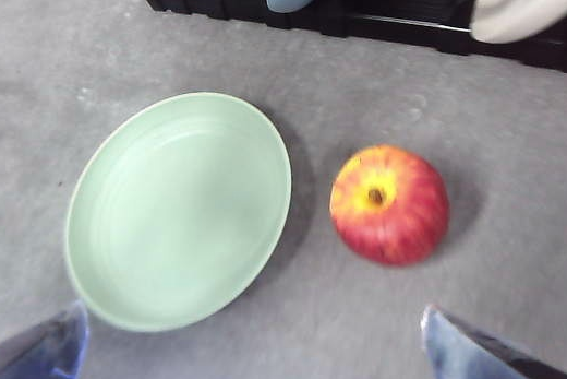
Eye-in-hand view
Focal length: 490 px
### Which would use up more space in a suitcase: the green plate at pixel [178, 212] or the apple?
the green plate

### In the sentence 'the apple is ___ than the green plate at pixel [178, 212]', which word makes the sentence false, smaller or bigger?
bigger

